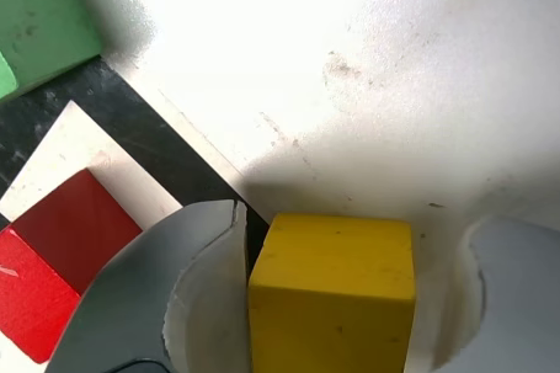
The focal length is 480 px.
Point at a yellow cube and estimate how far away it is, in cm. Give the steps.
Pixel: (332, 287)
Opposite edges: (248, 303), (413, 306)
Size in the image = sqrt((413 - 248)^2 + (306 - 303)^2) = 165 px
Physical size: about 3.8 cm
Depth = focal length * physical size / size in the image = 480 * 3.8 / 165 = 11.1 cm
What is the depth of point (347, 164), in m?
0.138
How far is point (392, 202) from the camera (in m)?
0.140
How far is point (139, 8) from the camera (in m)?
0.129
